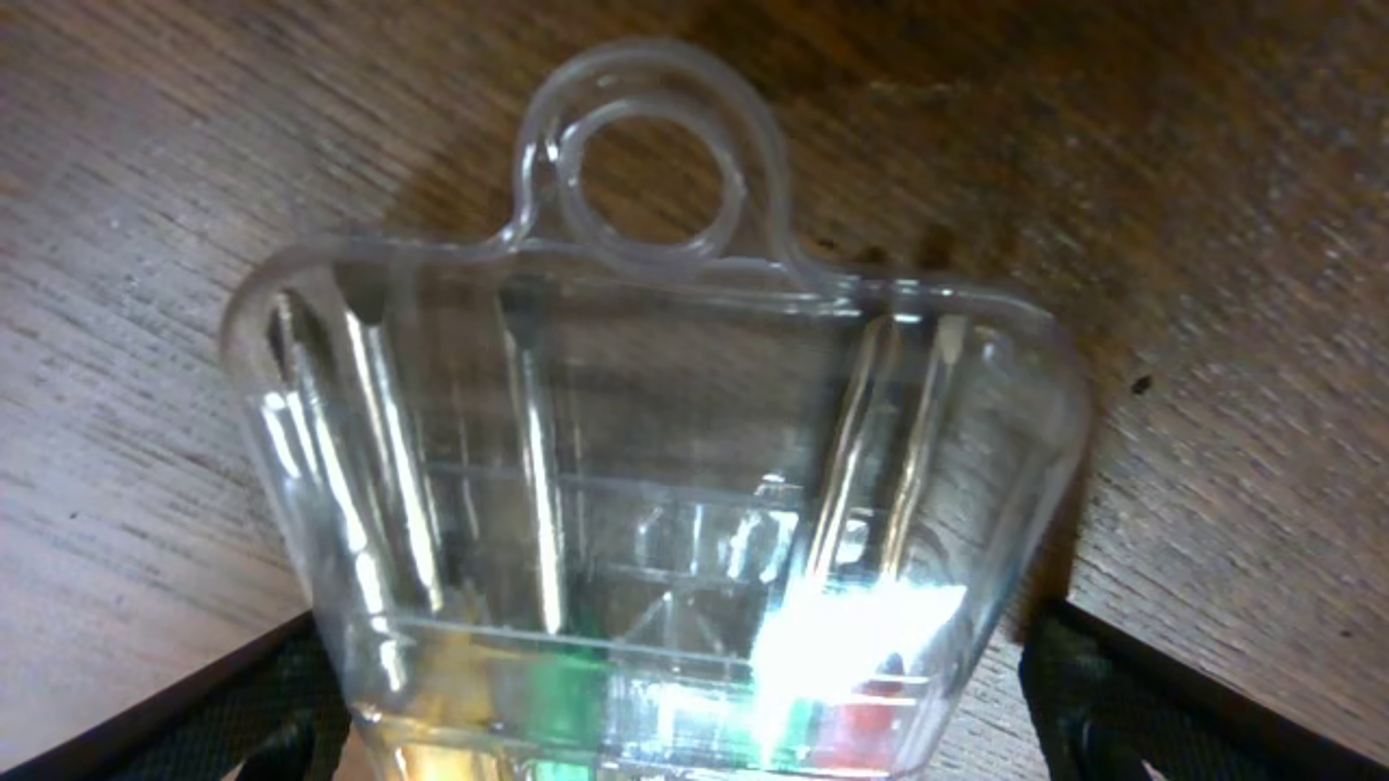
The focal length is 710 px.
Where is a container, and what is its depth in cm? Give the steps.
Location: (667, 469)
Opposite edges: (244, 414), (1086, 405)
Apparent span = √((1086 - 244)² + (414 - 405)²) = 842 px
Physical span ≈ 9.7 cm
Depth = focal length × physical span / apparent span = 710 × 9.7 / 842 = 8.2 cm
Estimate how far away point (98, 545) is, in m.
0.10
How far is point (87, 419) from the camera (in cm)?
9.0
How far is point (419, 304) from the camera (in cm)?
7.4
